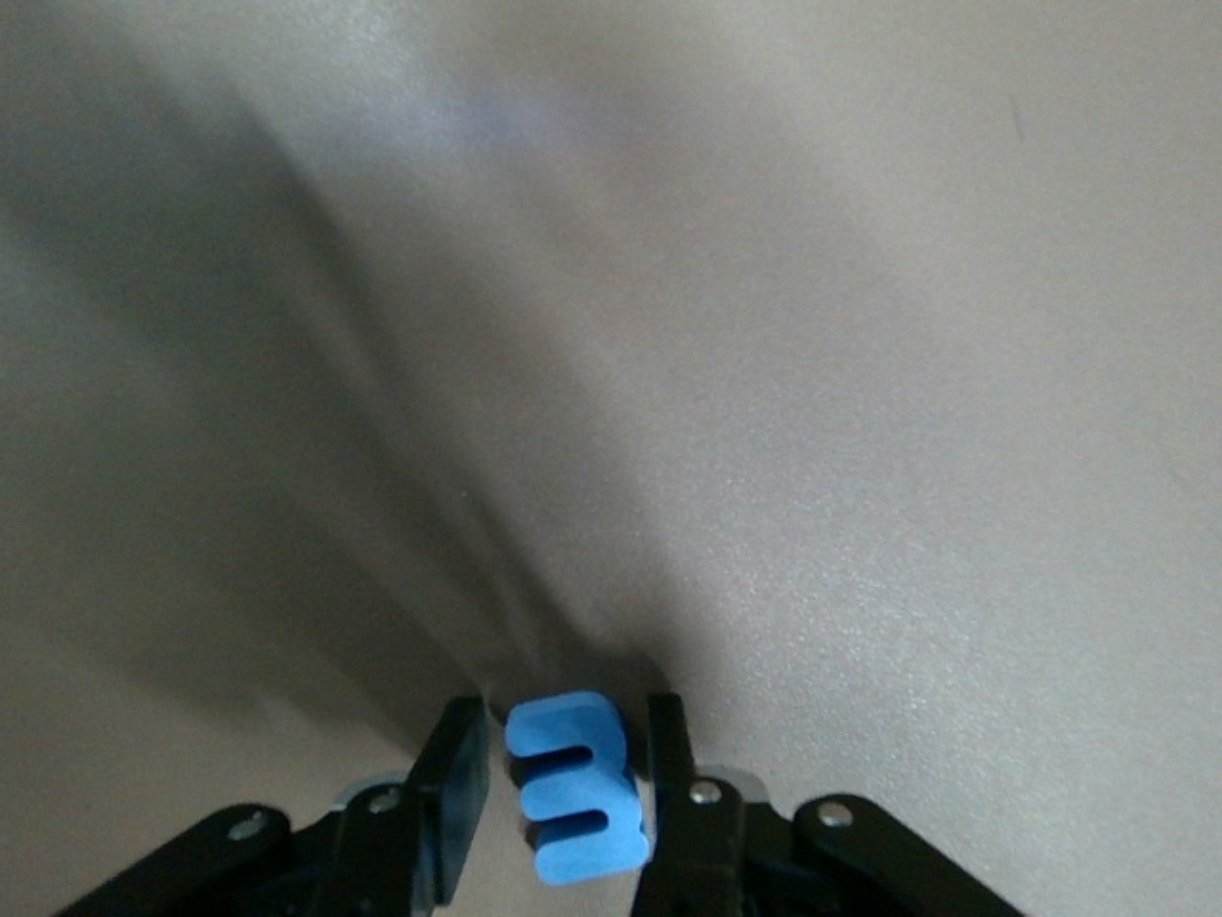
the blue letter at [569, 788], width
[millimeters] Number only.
24
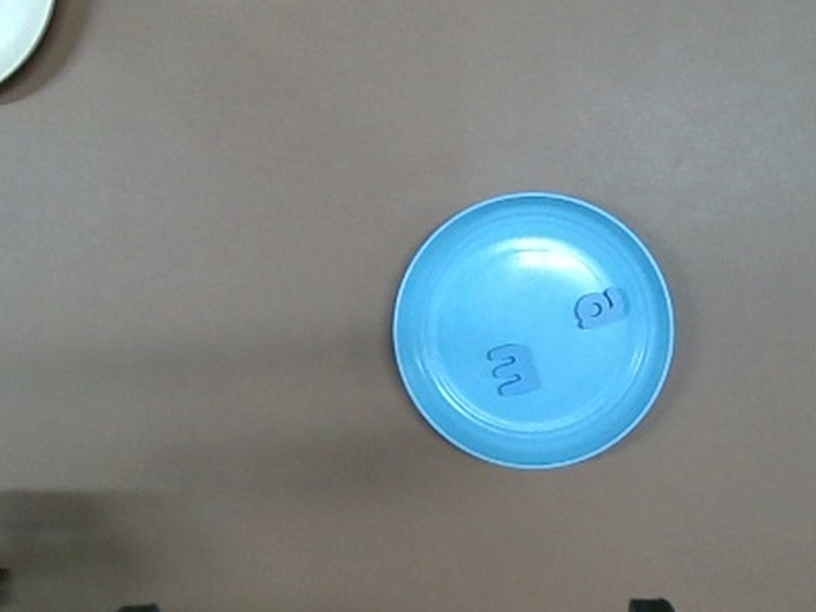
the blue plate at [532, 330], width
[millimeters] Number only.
199
